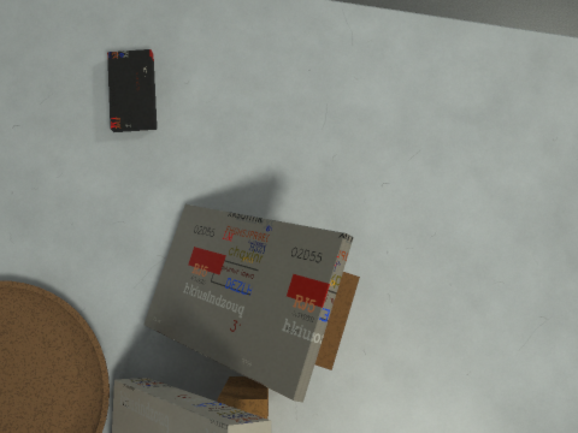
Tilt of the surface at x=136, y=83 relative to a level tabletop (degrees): 0
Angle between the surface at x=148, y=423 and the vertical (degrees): 33
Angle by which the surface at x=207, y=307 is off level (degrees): 46
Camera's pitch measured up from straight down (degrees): 8
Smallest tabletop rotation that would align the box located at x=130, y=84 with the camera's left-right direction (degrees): 86
